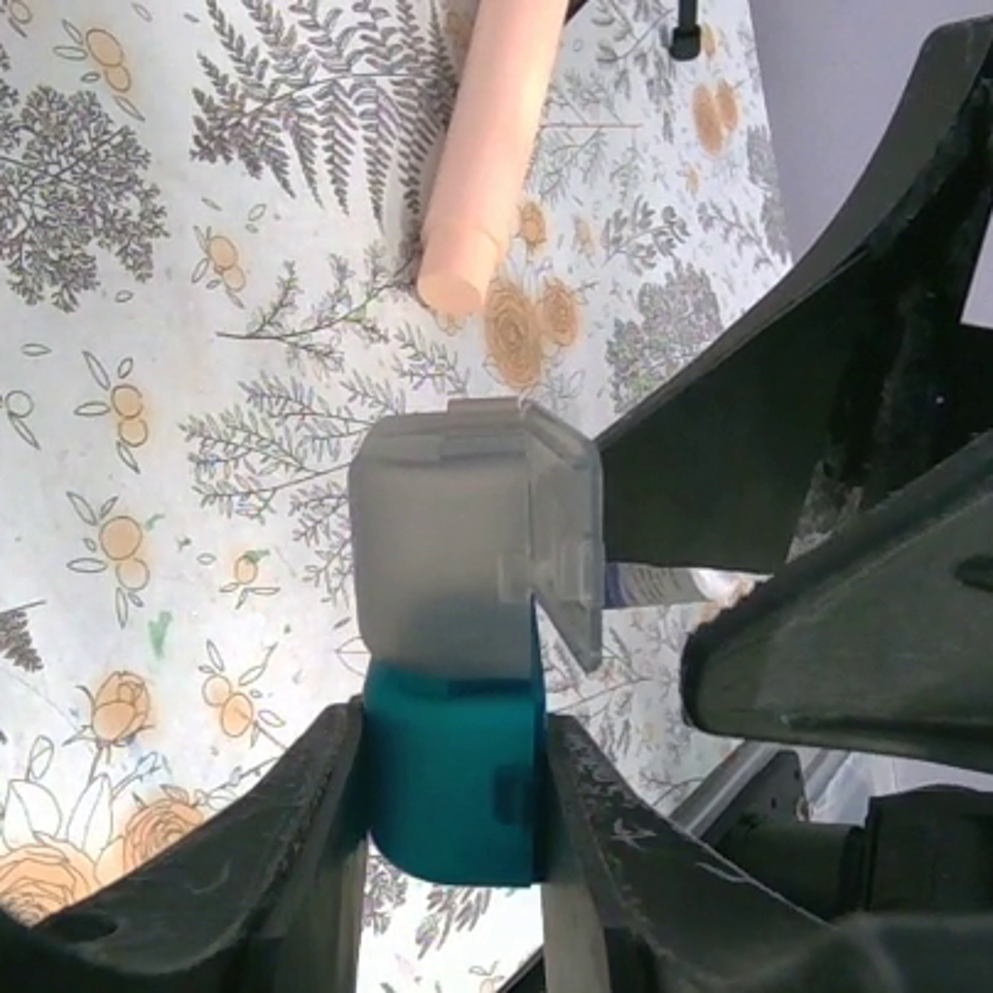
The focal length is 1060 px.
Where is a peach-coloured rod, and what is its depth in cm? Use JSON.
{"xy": [510, 62], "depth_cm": 39.5}
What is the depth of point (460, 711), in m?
0.124
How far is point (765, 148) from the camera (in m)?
0.695
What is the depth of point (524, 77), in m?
0.396
